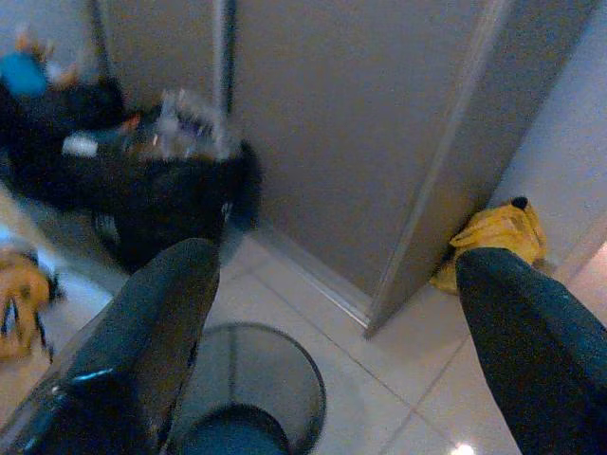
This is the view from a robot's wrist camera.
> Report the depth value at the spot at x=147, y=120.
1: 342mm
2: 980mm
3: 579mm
2
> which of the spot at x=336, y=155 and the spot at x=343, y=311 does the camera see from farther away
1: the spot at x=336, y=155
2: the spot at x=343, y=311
2
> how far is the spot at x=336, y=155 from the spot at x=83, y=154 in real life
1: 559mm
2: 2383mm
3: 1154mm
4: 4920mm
1
